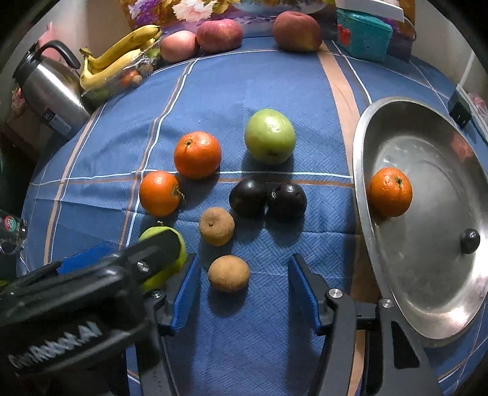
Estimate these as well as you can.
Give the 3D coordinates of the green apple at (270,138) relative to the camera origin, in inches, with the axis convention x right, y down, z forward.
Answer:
0.7, -1.9, 4.6
